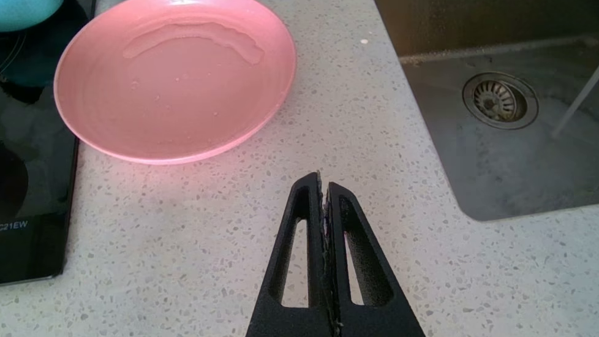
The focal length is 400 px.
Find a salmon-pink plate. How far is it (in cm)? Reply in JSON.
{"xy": [176, 71], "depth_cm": 36.8}
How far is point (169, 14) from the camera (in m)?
0.39
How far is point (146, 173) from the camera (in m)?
0.31
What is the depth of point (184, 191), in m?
0.30
